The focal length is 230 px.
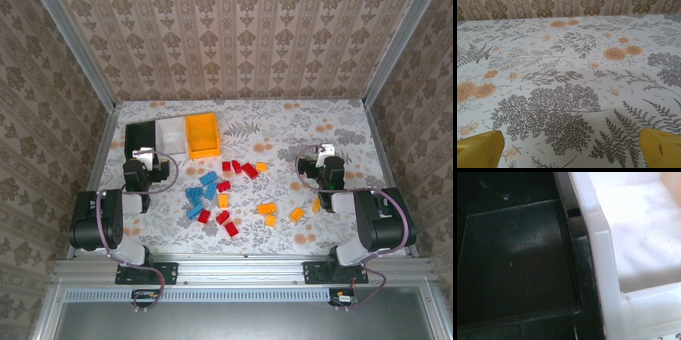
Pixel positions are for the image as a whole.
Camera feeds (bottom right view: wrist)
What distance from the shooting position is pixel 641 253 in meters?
0.201

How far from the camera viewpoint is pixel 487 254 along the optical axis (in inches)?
8.55

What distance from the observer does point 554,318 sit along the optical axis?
0.401 ft

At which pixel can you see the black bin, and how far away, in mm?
[508,261], 210 mm

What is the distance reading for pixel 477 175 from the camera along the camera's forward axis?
219 millimetres

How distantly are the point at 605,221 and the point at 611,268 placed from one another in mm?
24

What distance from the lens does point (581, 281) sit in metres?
0.118

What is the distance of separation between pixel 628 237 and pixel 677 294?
93mm

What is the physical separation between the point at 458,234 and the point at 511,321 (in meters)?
0.139

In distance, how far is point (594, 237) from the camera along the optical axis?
113 mm

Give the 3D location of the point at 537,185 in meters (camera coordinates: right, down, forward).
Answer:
(-0.034, -0.074, 0.239)

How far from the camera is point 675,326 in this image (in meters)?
0.131

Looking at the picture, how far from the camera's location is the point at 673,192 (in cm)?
23.7

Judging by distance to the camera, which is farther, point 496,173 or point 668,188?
point 668,188

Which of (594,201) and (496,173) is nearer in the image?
(594,201)

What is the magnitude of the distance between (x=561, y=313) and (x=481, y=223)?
16.5 cm

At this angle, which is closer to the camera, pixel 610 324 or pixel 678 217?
pixel 610 324

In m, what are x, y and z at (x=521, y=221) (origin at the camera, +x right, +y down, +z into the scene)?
(-0.050, -0.036, 0.241)
